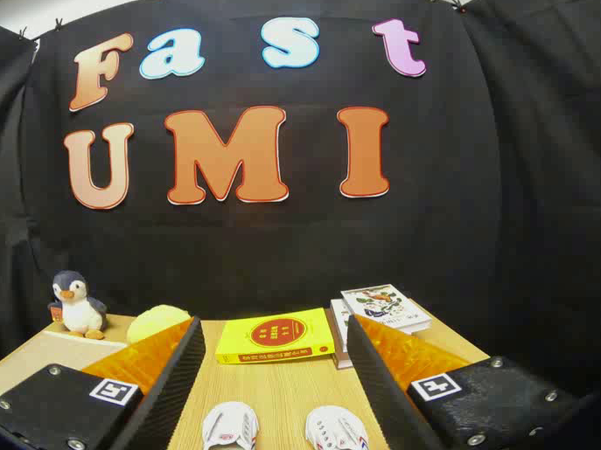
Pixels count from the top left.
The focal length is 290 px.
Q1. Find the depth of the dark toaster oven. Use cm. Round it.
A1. Not in the image

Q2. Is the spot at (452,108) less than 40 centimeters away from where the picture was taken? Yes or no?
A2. No

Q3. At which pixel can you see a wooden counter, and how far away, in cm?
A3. (277,393), 47 centimeters

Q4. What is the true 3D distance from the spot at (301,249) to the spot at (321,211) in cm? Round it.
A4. 14

